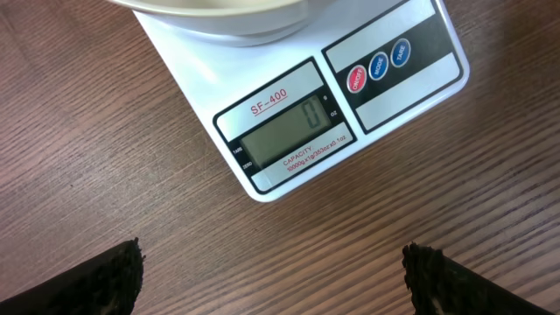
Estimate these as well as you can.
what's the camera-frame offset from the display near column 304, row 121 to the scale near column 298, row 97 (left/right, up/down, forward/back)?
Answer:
0.3cm to the left; 1.3cm up; 0.3cm back
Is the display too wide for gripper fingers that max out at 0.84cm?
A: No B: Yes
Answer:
B: Yes
